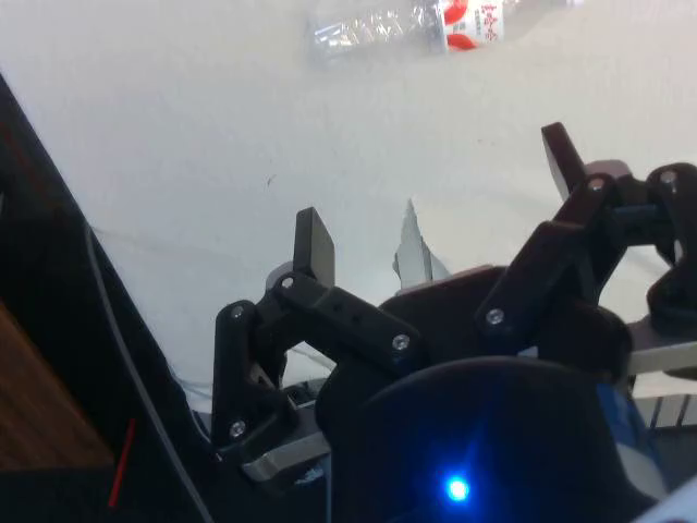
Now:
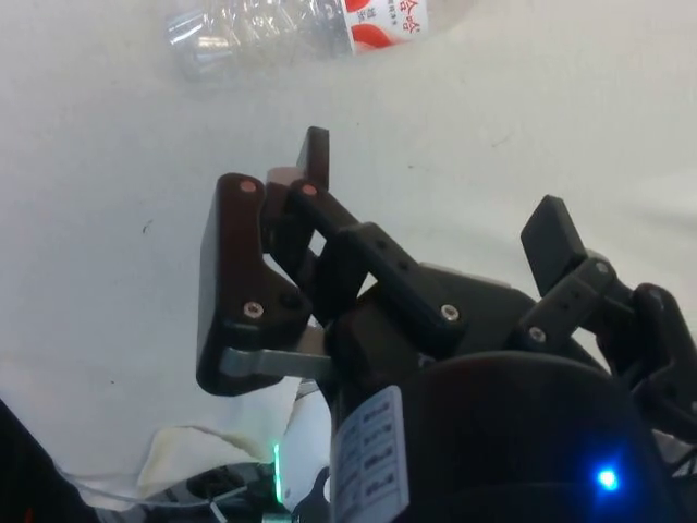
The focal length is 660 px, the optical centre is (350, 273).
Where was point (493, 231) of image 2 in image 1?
[544, 197]
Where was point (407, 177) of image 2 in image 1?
[478, 149]
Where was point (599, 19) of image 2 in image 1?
[637, 33]
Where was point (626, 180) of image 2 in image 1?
[655, 160]
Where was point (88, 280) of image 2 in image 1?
[224, 218]
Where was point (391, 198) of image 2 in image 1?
[463, 166]
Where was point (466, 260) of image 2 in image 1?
[520, 220]
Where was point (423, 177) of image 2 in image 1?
[490, 150]
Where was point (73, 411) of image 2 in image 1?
[195, 325]
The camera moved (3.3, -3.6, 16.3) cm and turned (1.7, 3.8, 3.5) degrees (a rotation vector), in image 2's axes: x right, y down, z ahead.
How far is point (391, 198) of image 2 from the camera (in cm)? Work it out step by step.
In image 1: (463, 166)
Lens distortion: small
Without the rotation = (463, 166) rotated by (-1.7, -3.8, -3.5) degrees = (412, 182)
Disparity in x = 412 − 391 = 21 px
Pixels from centre = 412 − 350 = 62 px
Depth = (focal length × move right − pixels from centre × move ahead) / disparity = (660 × 3.3 − 62 × 16.3) / 21 = (2178 − 1010.6) / 21 = 1167.4 / 21 = 55.6 cm
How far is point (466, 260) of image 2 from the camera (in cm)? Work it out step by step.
In image 1: (520, 220)
Lens distortion: small
Without the rotation = (520, 220) rotated by (-1.7, -3.8, -3.5) degrees = (471, 232)
Disparity in y = 232 − 260 = -28 px
Pixels from centre = 232 − 273 = -41 px
Depth = (focal length × move down − pixels from centre × move ahead) / disparity = (660 × (-3.6) − (-41) × 16.3) / (-28) = (-2376 − (-668.3)) / (-28) = -1707.7 / (-28) = 61.0 cm
